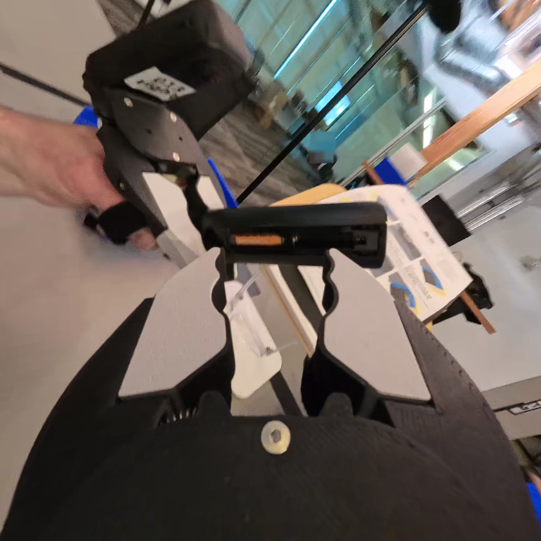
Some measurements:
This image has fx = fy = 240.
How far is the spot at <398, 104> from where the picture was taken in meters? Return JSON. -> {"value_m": 3.9}
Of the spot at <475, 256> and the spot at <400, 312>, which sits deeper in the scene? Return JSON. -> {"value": "spot at <475, 256>"}
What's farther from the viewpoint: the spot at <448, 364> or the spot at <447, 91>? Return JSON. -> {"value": "spot at <447, 91>"}
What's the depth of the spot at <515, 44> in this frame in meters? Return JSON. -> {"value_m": 2.0}
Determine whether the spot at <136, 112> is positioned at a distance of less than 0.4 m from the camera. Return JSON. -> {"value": true}
